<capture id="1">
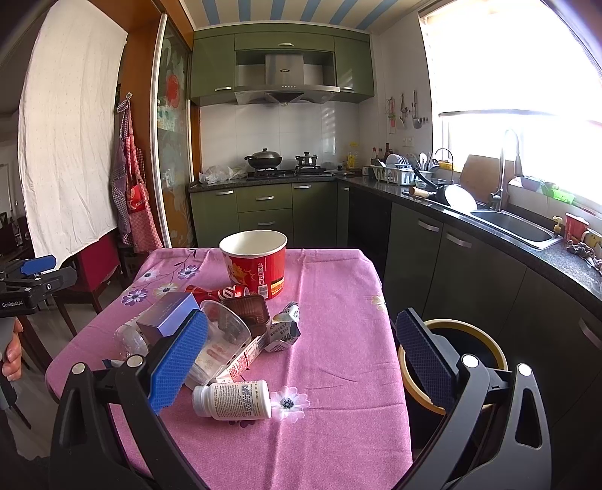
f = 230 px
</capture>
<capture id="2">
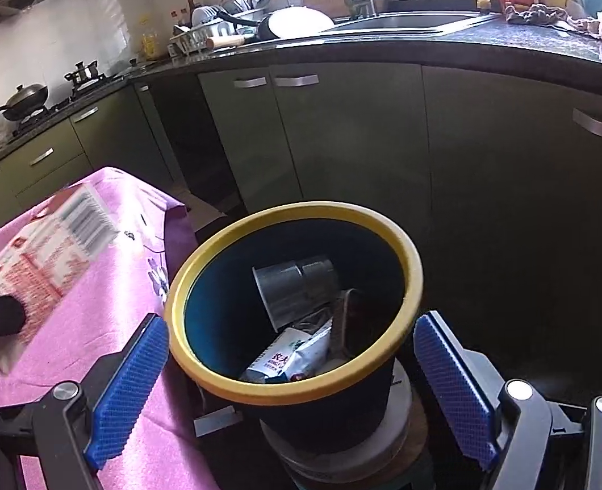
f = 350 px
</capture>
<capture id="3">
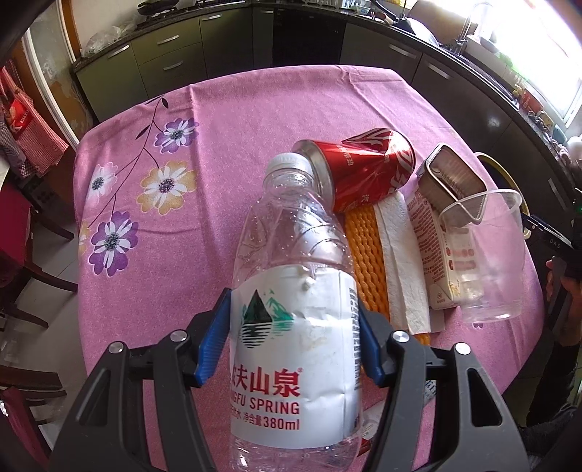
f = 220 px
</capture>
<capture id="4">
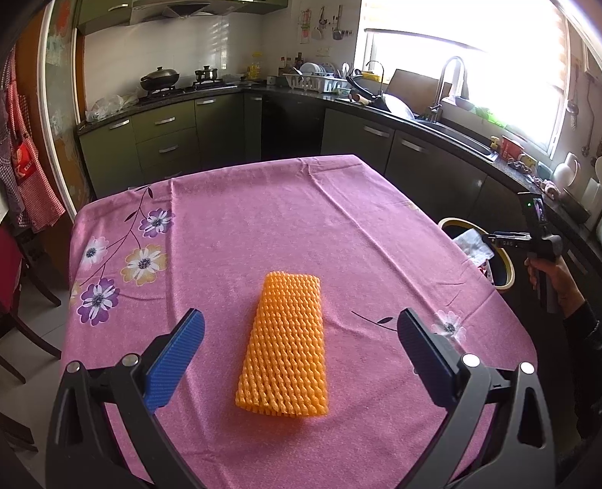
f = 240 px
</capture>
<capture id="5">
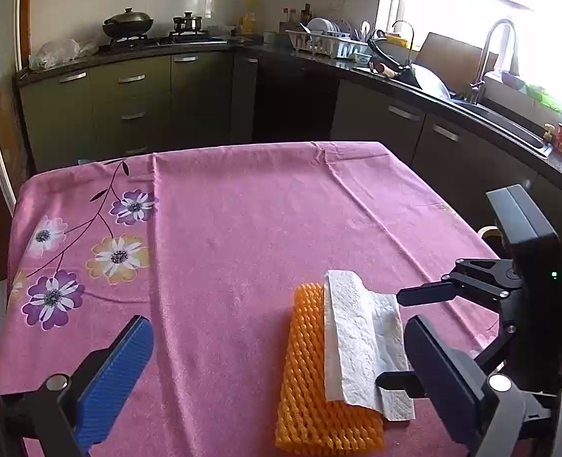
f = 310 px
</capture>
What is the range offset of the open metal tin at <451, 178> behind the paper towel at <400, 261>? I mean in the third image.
0.1 ft
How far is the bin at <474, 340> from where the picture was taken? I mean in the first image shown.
1.1 ft
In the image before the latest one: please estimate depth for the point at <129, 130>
3.7 ft
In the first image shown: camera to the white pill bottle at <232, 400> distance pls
0.6 ft
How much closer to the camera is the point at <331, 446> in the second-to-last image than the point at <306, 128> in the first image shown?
6.9 ft
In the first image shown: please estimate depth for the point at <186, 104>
5.3 ft
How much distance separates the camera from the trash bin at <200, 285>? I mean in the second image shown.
1.2 ft
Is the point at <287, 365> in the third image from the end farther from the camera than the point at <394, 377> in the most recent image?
no
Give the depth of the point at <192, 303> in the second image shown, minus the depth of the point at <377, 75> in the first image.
-4.6 ft
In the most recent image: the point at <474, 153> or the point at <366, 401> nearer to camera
the point at <366, 401>
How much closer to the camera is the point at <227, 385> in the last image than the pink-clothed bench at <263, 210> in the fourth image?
0.5 ft
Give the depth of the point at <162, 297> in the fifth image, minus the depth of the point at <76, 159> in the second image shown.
-4.3 ft
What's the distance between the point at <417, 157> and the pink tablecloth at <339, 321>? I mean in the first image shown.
5.6 ft
